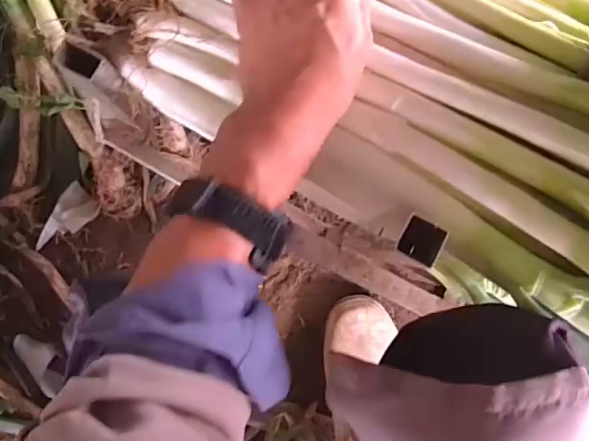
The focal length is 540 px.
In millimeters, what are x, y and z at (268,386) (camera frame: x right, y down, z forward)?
(-15, 88, 276)

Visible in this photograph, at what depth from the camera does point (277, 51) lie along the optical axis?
0.314m

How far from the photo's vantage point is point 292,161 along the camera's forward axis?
30.3 cm

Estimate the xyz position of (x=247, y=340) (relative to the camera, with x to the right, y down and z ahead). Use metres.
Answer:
(-0.024, 0.059, 0.262)

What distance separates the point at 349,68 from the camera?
1.034 feet

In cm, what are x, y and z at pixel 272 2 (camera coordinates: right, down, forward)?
(-1.5, -13.6, 32.0)

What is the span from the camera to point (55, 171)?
73.6cm

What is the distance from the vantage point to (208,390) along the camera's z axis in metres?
0.244

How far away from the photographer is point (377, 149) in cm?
35.2

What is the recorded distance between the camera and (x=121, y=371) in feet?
0.727

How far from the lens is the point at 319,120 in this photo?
1.023 ft

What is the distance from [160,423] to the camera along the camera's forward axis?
21.8 centimetres
